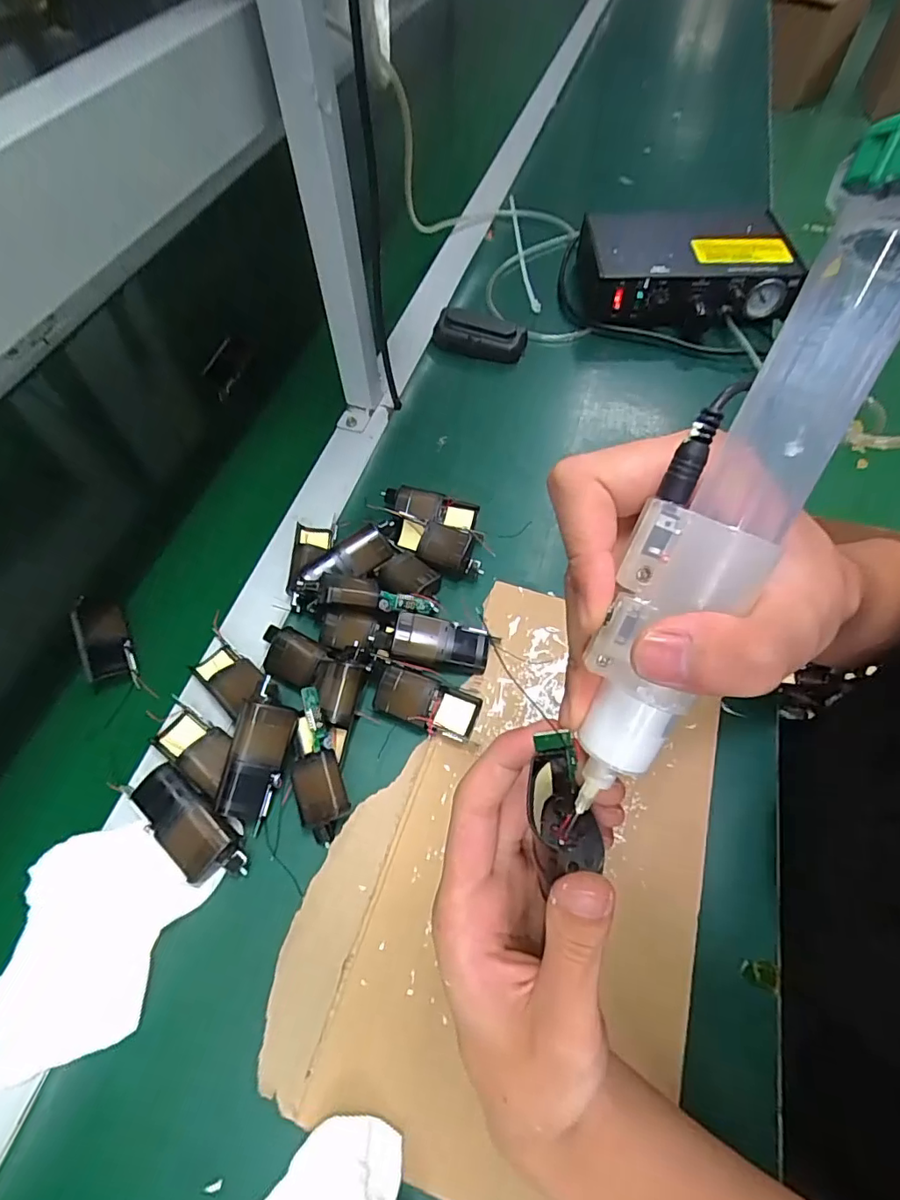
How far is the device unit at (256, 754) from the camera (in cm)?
36.6
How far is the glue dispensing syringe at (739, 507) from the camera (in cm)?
14.1
